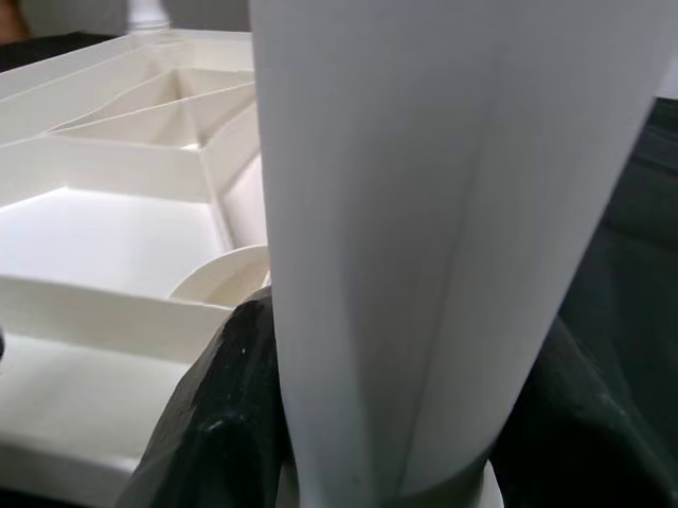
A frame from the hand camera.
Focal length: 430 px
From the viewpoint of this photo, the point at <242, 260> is 14.9 centimetres away.
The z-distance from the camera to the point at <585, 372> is 5.7 centimetres.
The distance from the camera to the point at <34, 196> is 23.9 centimetres.
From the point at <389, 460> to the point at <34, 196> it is 26.0 centimetres.
